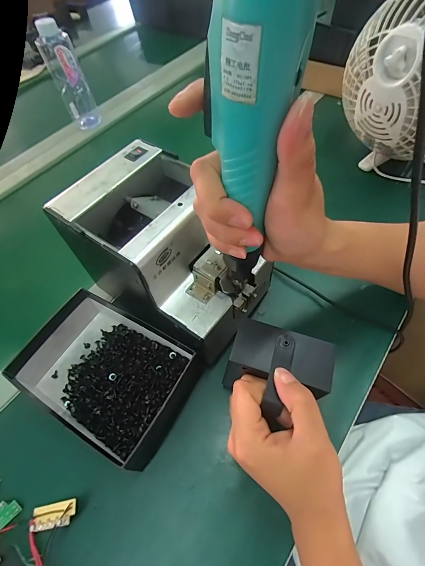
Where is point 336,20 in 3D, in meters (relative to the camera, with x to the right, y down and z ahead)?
(0.213, -0.451, 0.521)

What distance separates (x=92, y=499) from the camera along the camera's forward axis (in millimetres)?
273

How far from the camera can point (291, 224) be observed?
18.7 cm

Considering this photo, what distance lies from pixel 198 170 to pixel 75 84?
0.557 metres

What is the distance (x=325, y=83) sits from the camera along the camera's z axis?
2.017 feet

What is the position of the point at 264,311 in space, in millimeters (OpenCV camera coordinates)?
(62, 34, 363)

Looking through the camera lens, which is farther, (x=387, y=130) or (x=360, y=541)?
(x=387, y=130)

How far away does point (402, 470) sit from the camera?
0.343 meters

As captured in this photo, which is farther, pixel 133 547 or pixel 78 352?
pixel 78 352

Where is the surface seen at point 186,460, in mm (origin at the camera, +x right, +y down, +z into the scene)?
(-24, 165, 283)

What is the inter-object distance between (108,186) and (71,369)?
0.668 feet

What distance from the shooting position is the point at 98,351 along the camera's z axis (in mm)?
345

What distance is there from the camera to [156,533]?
0.256 meters

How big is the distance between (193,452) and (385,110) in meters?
0.468

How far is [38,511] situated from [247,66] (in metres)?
0.364

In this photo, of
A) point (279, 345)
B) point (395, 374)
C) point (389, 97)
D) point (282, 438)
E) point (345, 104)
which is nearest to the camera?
point (282, 438)

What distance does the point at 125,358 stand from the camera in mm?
331

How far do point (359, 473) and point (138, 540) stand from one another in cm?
26.0

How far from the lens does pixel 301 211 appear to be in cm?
18.1

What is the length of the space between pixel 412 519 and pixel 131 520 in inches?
10.75

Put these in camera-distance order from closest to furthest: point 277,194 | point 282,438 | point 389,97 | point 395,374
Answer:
1. point 277,194
2. point 282,438
3. point 389,97
4. point 395,374

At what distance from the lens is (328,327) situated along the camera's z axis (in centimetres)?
35.1

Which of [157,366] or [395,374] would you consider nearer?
[157,366]
